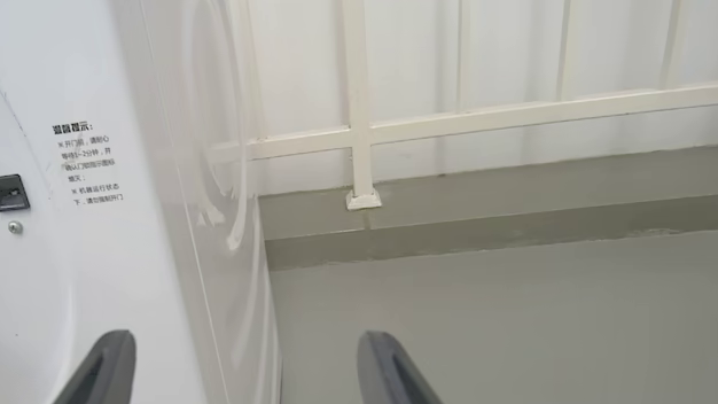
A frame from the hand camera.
How far does the spot at pixel [649, 187] lie from the point of view of this shot?
A: 47.8 in
B: 70.3 in
Answer: A
How far does the spot at pixel [389, 243] lie from the point of view of this shot?
A: 343.5 in
B: 44.1 in
C: 87.5 in
D: 173.3 in
Answer: B
How far does the spot at pixel [51, 146] lie from the point of view of this shot?
A: 15.6 in
B: 7.4 in
C: 10.8 in
D: 5.1 in
Answer: C
How far does the spot at pixel [358, 98] lie from the point of view of this shot?
A: 43.6 in
B: 74.4 in
Answer: A
How far does the spot at pixel [64, 200] lie from the point of view of this shot?
A: 19.0 in
B: 32.3 in
C: 11.2 in
Answer: C
How far does the spot at pixel [500, 76] lie from the point of view of this shot?
A: 202.8 in
B: 46.7 in
C: 97.3 in
Answer: B
does the spot at pixel [246, 378] sit further than 10 in away from the lens
A: No
B: Yes
Answer: B
